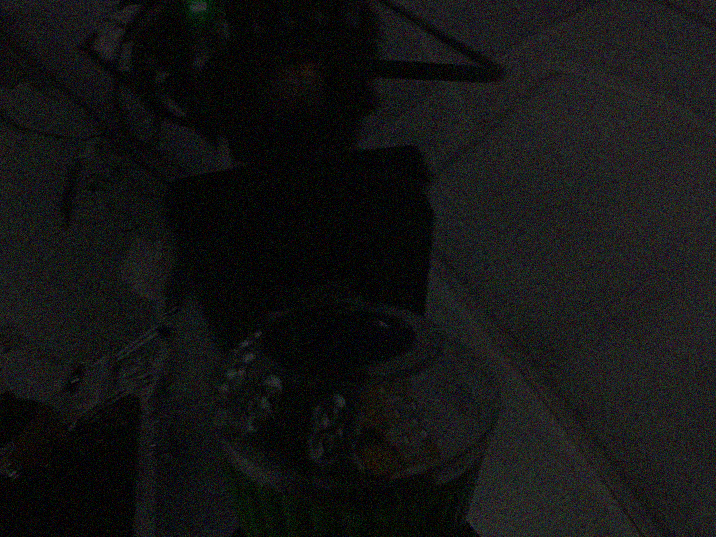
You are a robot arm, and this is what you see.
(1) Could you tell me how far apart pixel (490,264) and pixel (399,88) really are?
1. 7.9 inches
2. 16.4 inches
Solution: 2
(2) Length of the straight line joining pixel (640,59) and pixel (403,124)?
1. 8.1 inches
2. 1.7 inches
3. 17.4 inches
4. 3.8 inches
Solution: 3
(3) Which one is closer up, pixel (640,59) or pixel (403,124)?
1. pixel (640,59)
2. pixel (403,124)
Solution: 1
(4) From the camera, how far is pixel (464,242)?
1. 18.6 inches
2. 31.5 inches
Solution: 1
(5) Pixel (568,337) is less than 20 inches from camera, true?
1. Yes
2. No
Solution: 1
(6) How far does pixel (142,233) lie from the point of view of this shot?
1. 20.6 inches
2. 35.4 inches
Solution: 2
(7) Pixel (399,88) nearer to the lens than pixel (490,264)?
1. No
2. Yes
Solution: 1
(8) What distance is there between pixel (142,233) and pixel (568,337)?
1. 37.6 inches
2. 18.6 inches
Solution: 1
